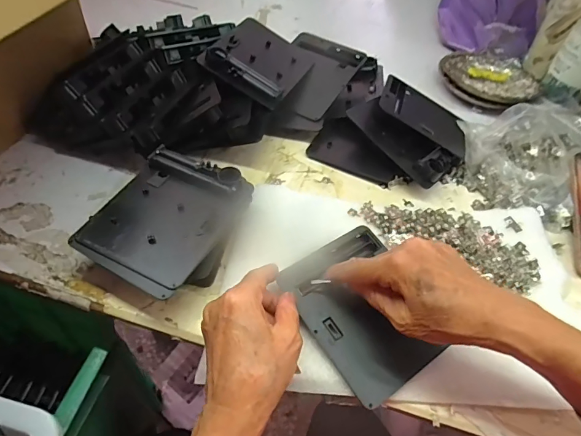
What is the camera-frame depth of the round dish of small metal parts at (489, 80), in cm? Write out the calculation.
Edges: (438, 67), (540, 92)
Physical size across the view ≈ 16.3 cm
Size in the image = √((540 - 438)² + (92 - 67)²) = 105 px
Focal length ≈ 400 px
Distance = focal length × physical size / size in the image = 400 × 16.3 / 105 = 62.1 cm
